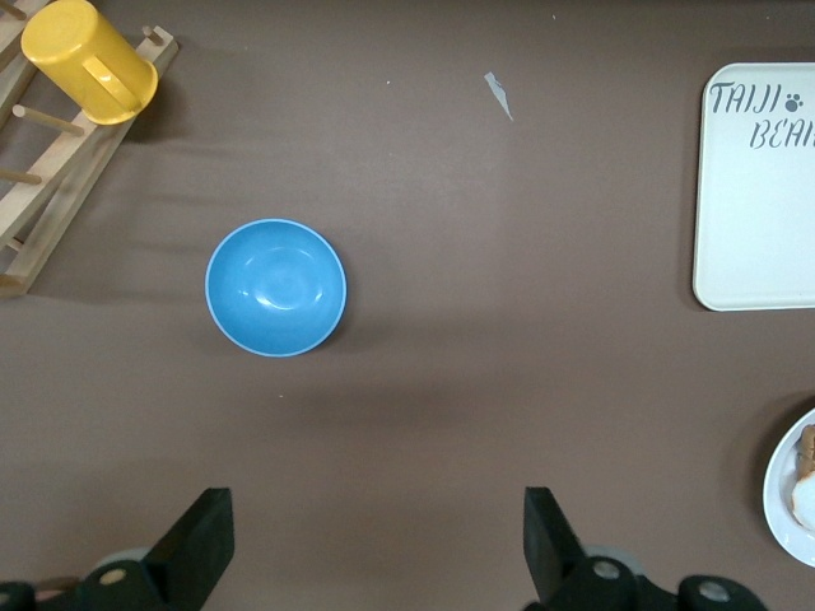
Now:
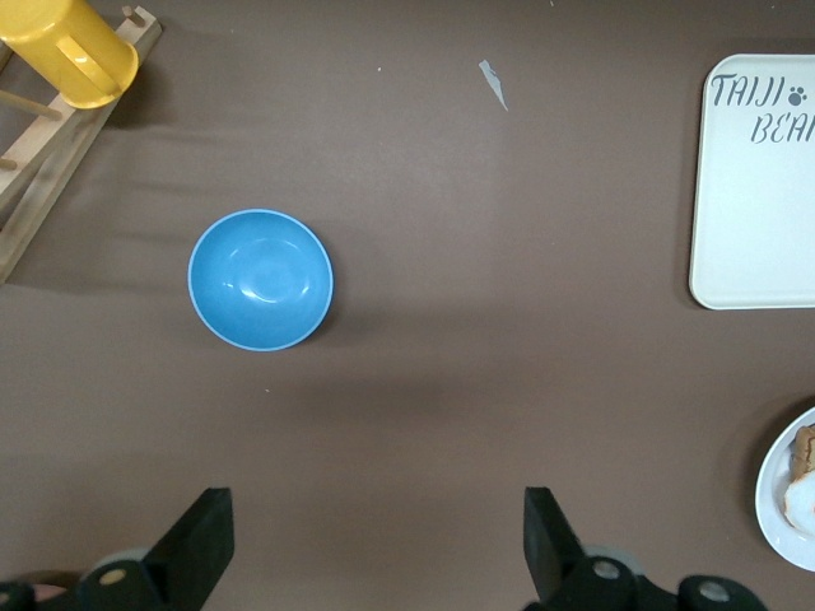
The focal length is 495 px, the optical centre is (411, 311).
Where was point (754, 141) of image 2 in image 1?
[753, 147]
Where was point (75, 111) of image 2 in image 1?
[97, 127]
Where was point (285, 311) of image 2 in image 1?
[299, 317]
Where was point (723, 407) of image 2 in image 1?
[729, 407]
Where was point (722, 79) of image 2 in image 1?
[720, 87]
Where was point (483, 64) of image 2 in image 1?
[488, 76]
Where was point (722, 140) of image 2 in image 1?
[722, 146]
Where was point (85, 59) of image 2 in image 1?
[110, 77]
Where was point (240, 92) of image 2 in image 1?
[253, 106]
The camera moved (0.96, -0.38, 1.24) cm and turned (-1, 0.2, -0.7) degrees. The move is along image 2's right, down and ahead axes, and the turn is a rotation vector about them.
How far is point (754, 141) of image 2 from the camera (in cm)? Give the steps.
Same point in image 1: (753, 147)
Lens distortion: small
With the camera's turn undone = (753, 147) rotated by (1, -0.2, 0.7) degrees = (754, 142)
Shift in y = 142 - 141 = 1 px, too small to triangulate
Estimated depth ≈ 52.0 cm
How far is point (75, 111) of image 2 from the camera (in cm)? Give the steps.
Same point in image 1: (97, 127)
Lens distortion: small
With the camera's turn undone = (97, 127) rotated by (1, -0.2, 0.7) degrees = (95, 113)
Shift in x = 95 - 75 = 20 px
Pixels from centre = 95 - 411 = -316 px
Depth = (focal length * move right - pixels from centre * move ahead) / shift = (495 * 0.96 - (-316) * 1.24) / 20 = (475.2 - (-391.84)) / 20 = 867.04 / 20 = 43.4 cm
